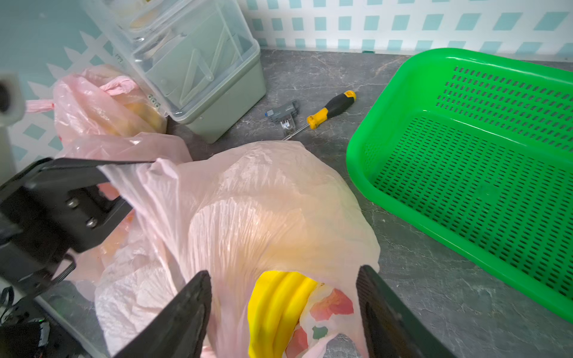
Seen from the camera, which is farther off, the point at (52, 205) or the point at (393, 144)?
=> the point at (393, 144)
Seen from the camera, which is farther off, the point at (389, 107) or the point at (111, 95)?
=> the point at (111, 95)
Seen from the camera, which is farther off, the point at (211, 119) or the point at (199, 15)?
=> the point at (211, 119)
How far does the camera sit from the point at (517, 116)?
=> 305 mm
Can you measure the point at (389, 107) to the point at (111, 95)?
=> 517 mm
